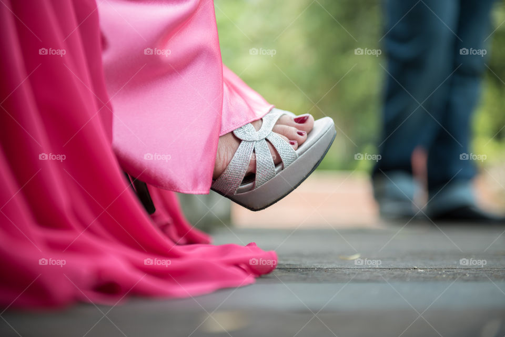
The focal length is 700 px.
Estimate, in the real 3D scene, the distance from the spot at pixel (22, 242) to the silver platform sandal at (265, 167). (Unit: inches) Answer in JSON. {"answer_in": 10.3}
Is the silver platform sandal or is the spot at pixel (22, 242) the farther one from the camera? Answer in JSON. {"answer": "silver platform sandal"}
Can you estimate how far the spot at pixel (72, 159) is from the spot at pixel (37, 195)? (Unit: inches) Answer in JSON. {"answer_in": 2.2}
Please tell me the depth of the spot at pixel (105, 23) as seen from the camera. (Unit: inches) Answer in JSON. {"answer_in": 29.8}
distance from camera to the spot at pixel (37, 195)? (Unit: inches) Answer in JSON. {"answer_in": 26.0}
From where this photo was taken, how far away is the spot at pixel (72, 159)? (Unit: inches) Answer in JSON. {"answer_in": 27.4}
